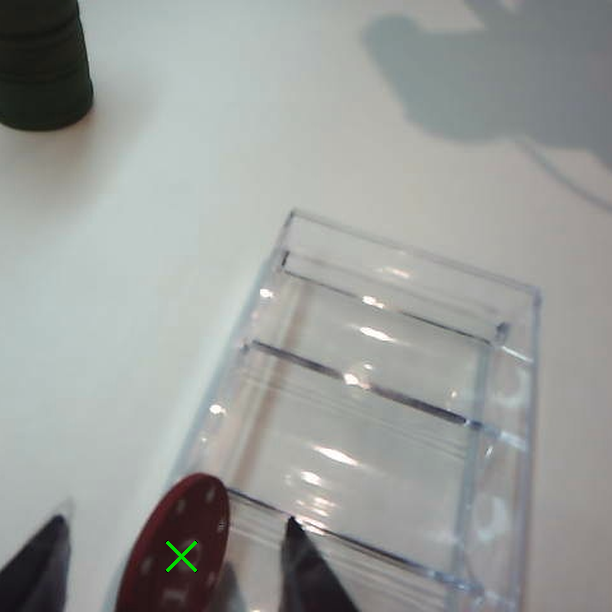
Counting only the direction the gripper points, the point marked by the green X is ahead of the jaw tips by 1.2 cm.
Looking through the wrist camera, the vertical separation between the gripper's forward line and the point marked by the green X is 2.0 cm down.
